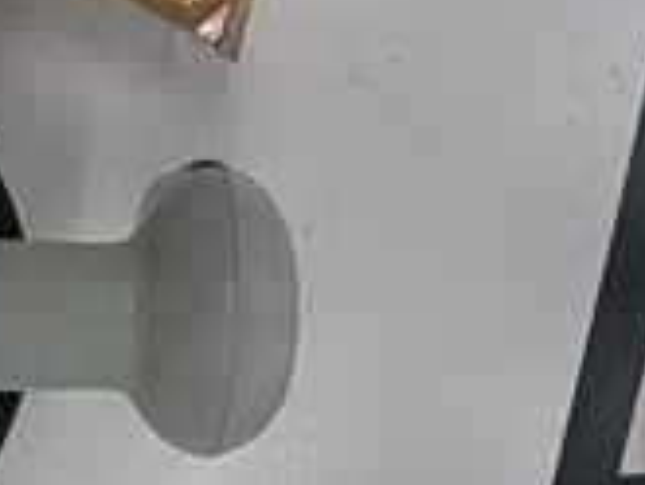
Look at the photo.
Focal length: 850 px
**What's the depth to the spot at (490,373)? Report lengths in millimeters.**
427 millimeters

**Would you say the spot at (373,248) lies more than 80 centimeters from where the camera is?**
no

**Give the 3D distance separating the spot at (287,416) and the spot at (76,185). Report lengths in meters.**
0.130 meters

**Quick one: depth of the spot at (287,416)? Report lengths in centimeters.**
33.5 centimeters

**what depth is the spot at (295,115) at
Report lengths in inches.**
12.4 inches

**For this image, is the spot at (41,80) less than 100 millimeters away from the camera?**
no

